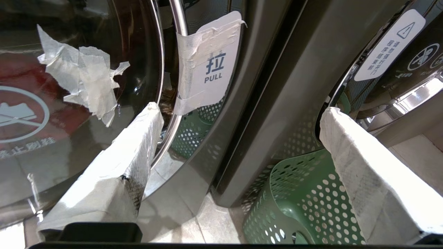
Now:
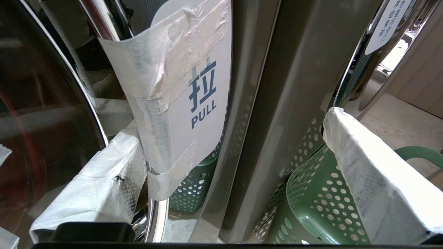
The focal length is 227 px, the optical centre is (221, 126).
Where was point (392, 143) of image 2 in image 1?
hidden
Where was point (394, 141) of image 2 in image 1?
hidden
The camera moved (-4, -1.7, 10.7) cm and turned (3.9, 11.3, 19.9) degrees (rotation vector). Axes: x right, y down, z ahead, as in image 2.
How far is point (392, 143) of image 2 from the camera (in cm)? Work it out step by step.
Same point in image 1: hidden, so can't triangulate
Depth ≈ 103.7 cm
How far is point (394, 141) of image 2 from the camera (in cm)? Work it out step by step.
Same point in image 1: hidden, so can't triangulate
Depth ≈ 104.6 cm
